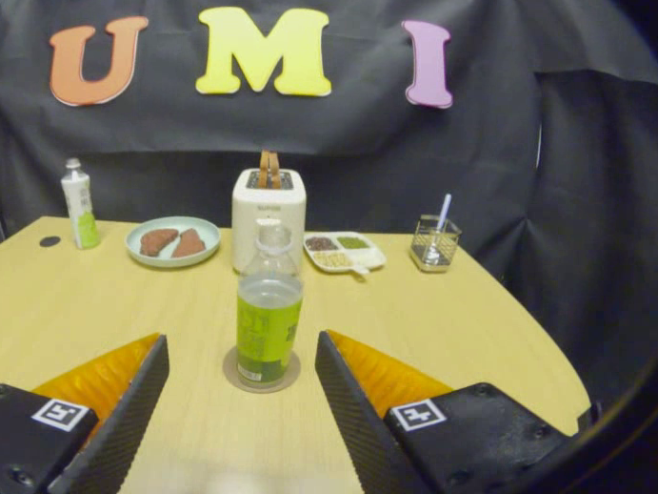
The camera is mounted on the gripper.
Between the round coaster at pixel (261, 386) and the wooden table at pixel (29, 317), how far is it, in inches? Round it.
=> ~14 inches
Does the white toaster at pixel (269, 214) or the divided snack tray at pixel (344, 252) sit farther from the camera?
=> the divided snack tray
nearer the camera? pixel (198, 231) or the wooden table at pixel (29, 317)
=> the wooden table at pixel (29, 317)
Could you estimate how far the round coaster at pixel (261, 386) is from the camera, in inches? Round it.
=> ~12 inches
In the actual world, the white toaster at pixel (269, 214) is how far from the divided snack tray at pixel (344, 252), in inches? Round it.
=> ~8 inches
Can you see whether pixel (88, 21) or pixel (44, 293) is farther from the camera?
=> pixel (88, 21)
